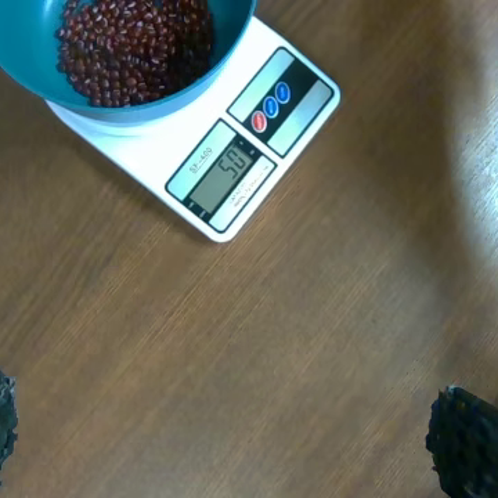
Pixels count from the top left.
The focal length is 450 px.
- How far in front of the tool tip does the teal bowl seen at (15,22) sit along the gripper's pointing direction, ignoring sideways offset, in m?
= 0.246
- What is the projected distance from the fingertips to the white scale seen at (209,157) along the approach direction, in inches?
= 10.1
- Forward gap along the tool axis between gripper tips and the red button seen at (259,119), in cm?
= 27.2
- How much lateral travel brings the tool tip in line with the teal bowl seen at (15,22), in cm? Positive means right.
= -13.6
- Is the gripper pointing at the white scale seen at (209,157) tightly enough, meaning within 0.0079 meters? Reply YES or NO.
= NO
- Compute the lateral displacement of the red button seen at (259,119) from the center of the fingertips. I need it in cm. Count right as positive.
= 2.2
